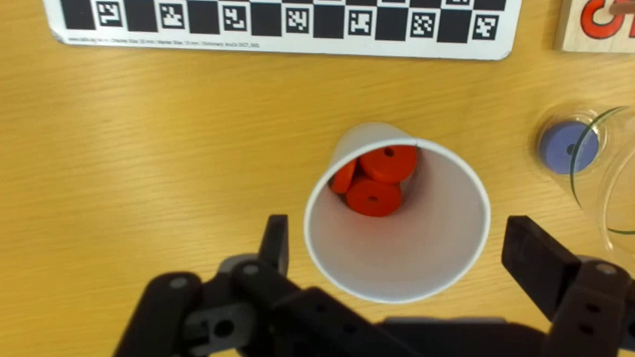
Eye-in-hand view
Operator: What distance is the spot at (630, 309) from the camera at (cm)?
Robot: ~11.0 centimeters
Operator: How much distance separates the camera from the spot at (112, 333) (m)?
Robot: ~0.358 meters
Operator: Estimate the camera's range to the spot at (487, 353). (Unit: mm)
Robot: ~86 millimeters
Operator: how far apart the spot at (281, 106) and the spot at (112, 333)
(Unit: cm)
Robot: ~25.3 centimeters
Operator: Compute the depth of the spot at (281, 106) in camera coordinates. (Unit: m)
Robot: ~0.283 meters
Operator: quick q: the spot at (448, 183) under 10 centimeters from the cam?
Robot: no
